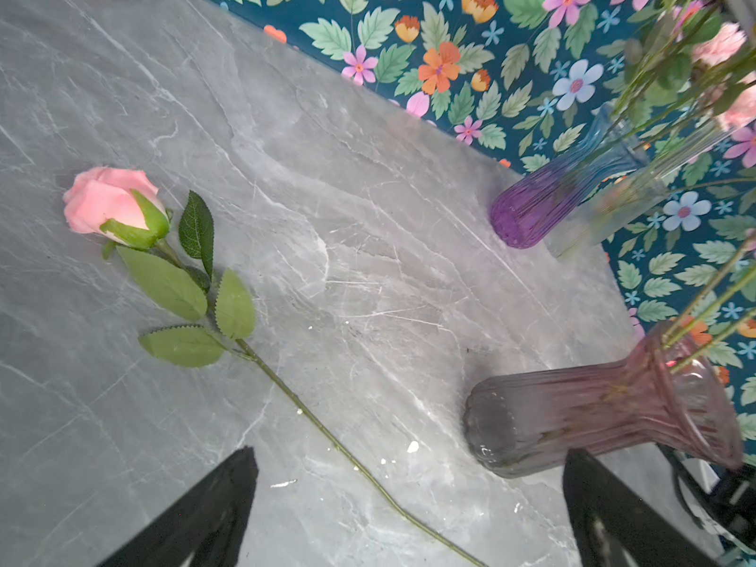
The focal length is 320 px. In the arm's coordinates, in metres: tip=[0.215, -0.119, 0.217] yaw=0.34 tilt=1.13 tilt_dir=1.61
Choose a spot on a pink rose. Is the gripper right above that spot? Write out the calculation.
Pink rose: pixel (110, 201)
Spot straight below the gripper: (265, 494)
Gap right in the image ≈ -0.155 m
Gap up in the image ≈ 0.167 m
Image right, in the arm's axes = (cos(yaw), sin(yaw)) = (cos(0.34), sin(0.34)) = (0.943, 0.333)
Image up, in the arm's axes = (-sin(yaw), cos(yaw)) = (-0.333, 0.943)
Move = gap right * image right + gap up * image up = -0.155 * (0.943, 0.333) + 0.167 * (-0.333, 0.943) = (-0.202, 0.106) m
New position = tip + move = (0.215, -0.119) + (-0.202, 0.106) = (0.013, -0.013) m
Length of the move = sqrt((-0.202)^2 + 0.106^2) = 0.228 m
Lined up (within 0.02 m)? 0.228 >= 0.02, so no
